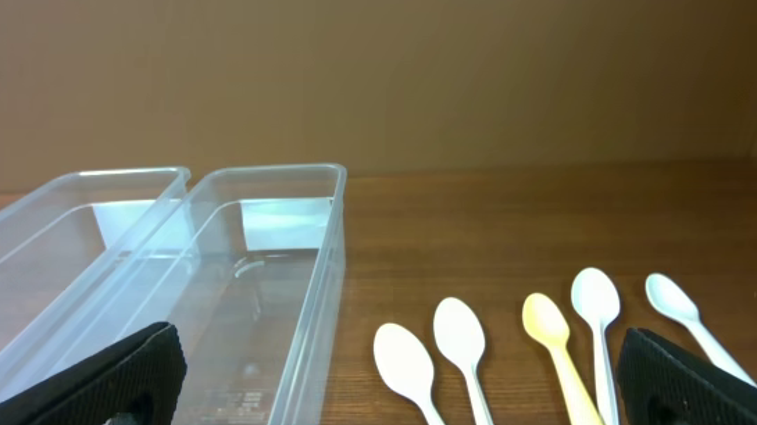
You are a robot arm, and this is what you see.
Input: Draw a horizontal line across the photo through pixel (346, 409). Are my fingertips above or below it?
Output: above
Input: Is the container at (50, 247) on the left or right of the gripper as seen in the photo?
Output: left
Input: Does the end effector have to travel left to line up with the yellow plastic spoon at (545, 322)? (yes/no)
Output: no
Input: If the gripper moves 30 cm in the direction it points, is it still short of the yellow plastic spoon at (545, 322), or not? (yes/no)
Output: no
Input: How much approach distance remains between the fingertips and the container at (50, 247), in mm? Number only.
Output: 270
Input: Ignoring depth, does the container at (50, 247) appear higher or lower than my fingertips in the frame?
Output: higher
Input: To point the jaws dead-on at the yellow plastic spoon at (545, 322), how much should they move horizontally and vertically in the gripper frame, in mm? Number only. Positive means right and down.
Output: 111, 171
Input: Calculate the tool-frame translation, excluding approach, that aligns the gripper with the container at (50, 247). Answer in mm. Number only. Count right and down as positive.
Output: -319, 151
